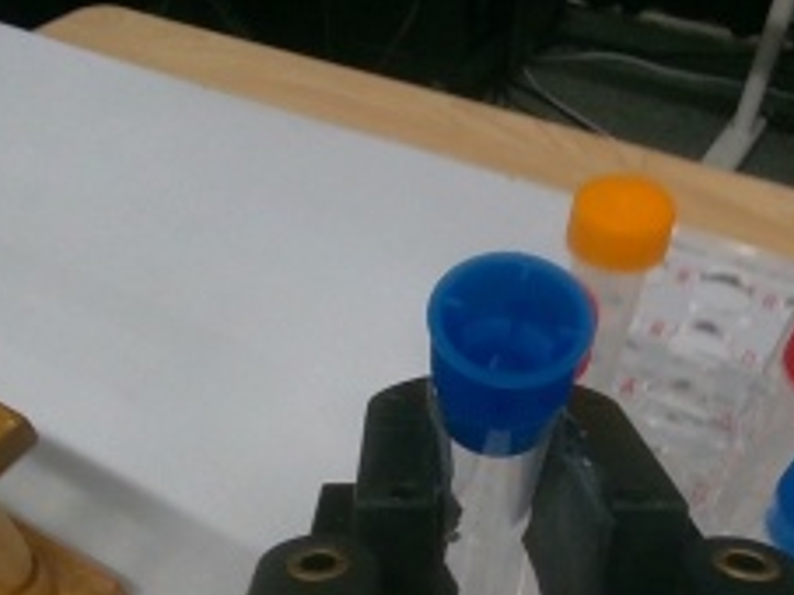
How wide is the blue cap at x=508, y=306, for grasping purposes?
1.5 centimetres
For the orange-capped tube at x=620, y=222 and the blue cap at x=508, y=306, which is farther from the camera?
The orange-capped tube
